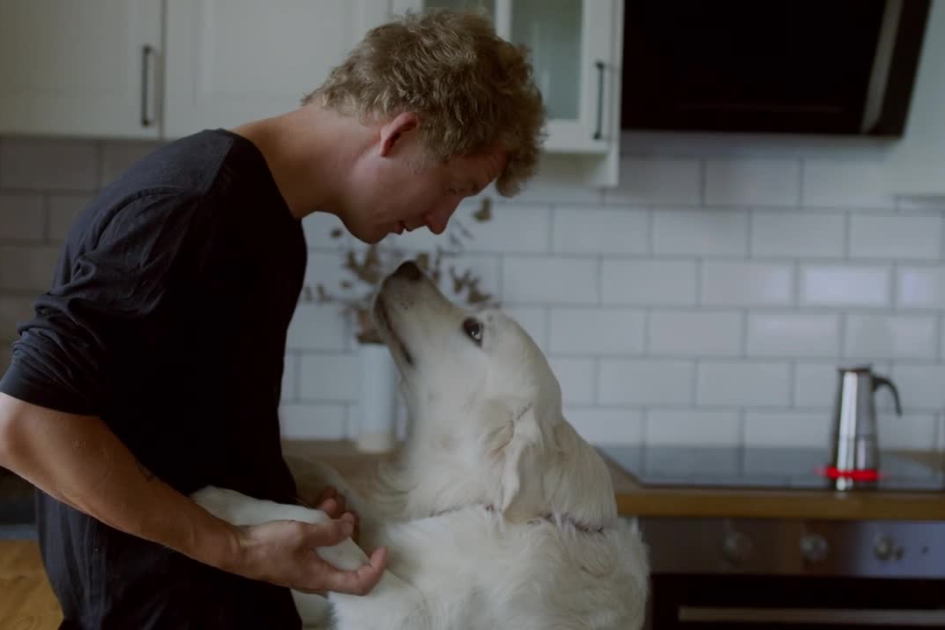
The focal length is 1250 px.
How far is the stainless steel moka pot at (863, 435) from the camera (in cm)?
242.4
